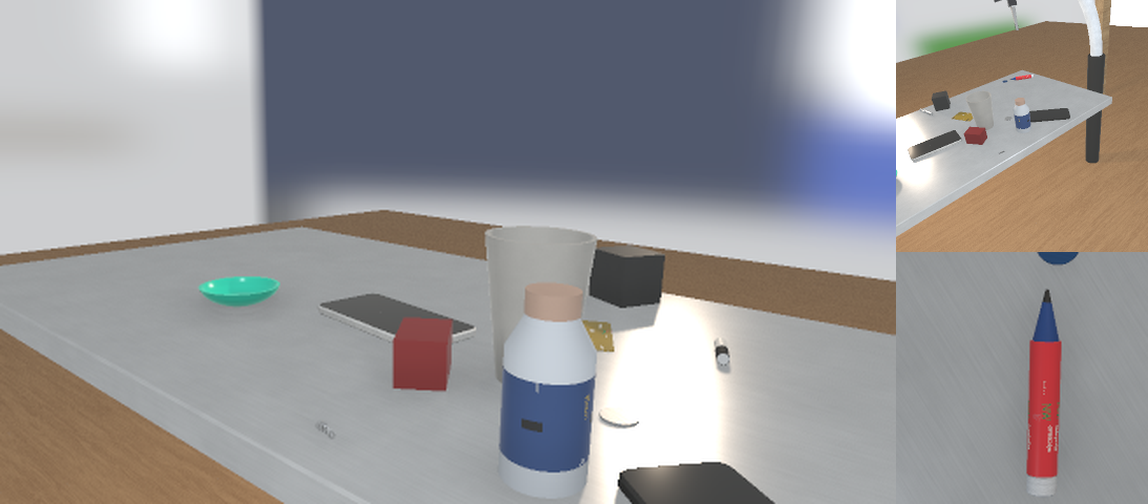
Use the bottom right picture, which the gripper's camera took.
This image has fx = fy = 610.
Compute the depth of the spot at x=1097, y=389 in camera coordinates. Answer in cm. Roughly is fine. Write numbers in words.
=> Thirty-four centimetres.
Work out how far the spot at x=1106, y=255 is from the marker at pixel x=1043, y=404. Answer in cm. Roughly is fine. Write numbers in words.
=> Nine centimetres.
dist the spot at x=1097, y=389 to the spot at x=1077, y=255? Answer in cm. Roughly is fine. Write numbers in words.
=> Seven centimetres.
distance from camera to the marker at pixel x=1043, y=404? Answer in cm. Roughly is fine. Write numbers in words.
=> Thirty-three centimetres.
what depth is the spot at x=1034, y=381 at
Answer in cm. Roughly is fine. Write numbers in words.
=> Thirty-three centimetres.
